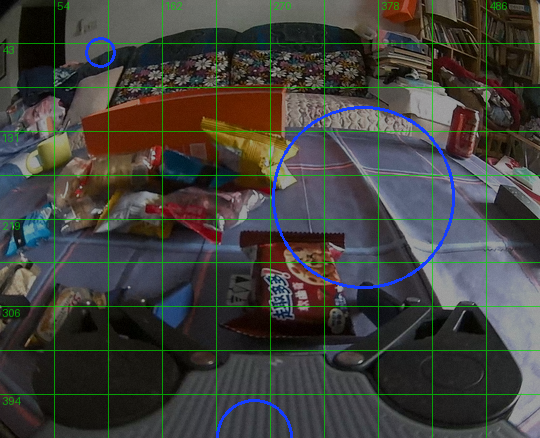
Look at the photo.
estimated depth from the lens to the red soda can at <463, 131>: 39.5 cm
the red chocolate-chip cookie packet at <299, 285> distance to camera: 11.5 cm
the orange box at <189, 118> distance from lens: 25.7 cm
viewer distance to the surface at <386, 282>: 16.3 cm
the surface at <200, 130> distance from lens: 26.5 cm
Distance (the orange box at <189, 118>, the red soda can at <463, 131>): 51.5 cm
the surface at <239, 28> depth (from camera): 133.7 cm
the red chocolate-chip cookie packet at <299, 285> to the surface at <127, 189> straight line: 22.0 cm
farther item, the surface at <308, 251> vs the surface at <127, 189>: the surface at <127, 189>
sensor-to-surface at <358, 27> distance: 119.5 cm
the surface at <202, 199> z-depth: 18.8 cm
